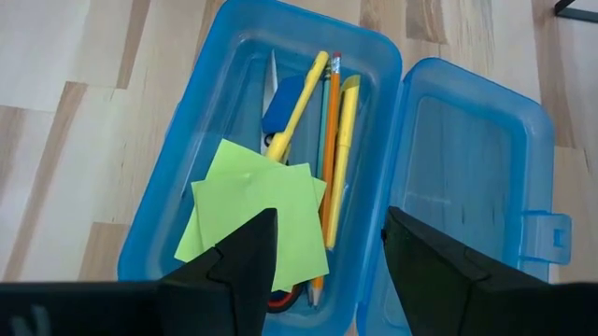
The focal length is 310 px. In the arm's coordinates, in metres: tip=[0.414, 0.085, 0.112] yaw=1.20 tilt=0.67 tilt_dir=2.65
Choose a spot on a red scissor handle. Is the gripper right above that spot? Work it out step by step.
Red scissor handle: pixel (280, 303)
Spot straight below the gripper: (305, 240)
Gap right in the picture ≈ -0.014 m
Gap up in the picture ≈ -0.040 m
Picture right, in the arm's axes = (cos(yaw), sin(yaw)) = (cos(1.20), sin(1.20)) = (0.362, 0.932)
Picture up, in the arm's axes = (-sin(yaw), cos(yaw)) = (-0.932, 0.362)
Move = gap right × picture right + gap up × picture up = -0.014 × (0.362, 0.932) + (-0.040) × (-0.932, 0.362) = (0.032, -0.028) m
Target = tip + move = (0.414, 0.085) + (0.032, -0.028) = (0.446, 0.057) m
Distance to move = √(0.032² + (-0.028)²) = 0.043 m
Lined up (within 0.02 m)? 0.043 ≥ 0.02, so no
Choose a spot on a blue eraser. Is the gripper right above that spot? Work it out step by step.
Blue eraser: pixel (284, 103)
Spot straight below the gripper: (305, 240)
Gap right in the picture ≈ -0.015 m
Gap up in the picture ≈ 0.102 m
Picture right, in the arm's axes = (cos(yaw), sin(yaw)) = (cos(1.20), sin(1.20)) = (0.362, 0.932)
Picture up, in the arm's axes = (-sin(yaw), cos(yaw)) = (-0.932, 0.362)
Move = gap right × picture right + gap up × picture up = -0.015 × (0.362, 0.932) + 0.102 × (-0.932, 0.362) = (-0.100, 0.023) m
Target = tip + move = (0.414, 0.085) + (-0.100, 0.023) = (0.314, 0.108) m
Distance to move = √((-0.100)² + 0.023²) = 0.103 m
Lined up (within 0.02 m)? 0.103 ≥ 0.02, so no
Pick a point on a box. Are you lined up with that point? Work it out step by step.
Box: pixel (168, 177)
Spot straight below the gripper: (305, 240)
Gap right in the picture ≈ -0.091 m
Gap up in the picture ≈ 0.040 m
Picture right, in the arm's axes = (cos(yaw), sin(yaw)) = (cos(1.20), sin(1.20)) = (0.362, 0.932)
Picture up, in the arm's axes = (-sin(yaw), cos(yaw)) = (-0.932, 0.362)
Move = gap right × picture right + gap up × picture up = -0.091 × (0.362, 0.932) + 0.040 × (-0.932, 0.362) = (-0.070, -0.070) m
Target = tip + move = (0.414, 0.085) + (-0.070, -0.070) = (0.344, 0.015) m
Distance to move = √((-0.070)² + (-0.070)²) = 0.099 m
Lined up (within 0.02 m)? 0.099 ≥ 0.02, so no
